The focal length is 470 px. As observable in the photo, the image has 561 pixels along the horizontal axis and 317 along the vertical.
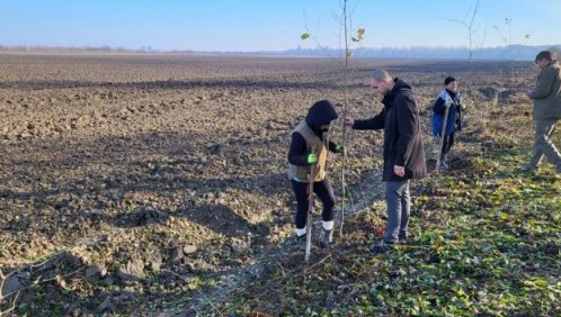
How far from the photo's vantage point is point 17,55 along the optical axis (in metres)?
53.0

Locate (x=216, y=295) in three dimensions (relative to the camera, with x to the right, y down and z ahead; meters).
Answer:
(-0.67, 1.43, 4.95)

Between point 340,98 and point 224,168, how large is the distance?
12142mm

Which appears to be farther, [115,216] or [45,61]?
[45,61]

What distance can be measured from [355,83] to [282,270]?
2280 centimetres

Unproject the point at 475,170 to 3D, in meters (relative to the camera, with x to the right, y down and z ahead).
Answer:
(3.39, 0.21, 8.19)

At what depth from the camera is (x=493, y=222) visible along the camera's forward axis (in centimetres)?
582

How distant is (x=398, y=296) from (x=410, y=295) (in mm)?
115

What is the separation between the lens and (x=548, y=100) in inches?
291

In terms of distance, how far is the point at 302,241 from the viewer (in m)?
5.75

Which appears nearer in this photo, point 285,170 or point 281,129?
point 285,170

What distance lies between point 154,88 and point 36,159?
12.8 meters

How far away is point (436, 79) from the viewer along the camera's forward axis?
108 feet

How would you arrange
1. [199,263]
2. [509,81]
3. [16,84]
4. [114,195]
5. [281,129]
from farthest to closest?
[509,81] > [16,84] > [281,129] > [114,195] > [199,263]

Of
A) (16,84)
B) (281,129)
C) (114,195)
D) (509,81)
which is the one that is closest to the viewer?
(114,195)

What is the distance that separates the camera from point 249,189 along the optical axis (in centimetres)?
774

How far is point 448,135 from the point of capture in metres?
8.56

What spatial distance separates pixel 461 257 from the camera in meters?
4.89

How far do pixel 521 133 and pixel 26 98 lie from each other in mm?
15667

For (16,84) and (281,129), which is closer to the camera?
(281,129)

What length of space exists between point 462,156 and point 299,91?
45.2ft

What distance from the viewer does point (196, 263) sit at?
553 centimetres

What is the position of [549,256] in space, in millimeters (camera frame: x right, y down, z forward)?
(2744, 1007, 4805)
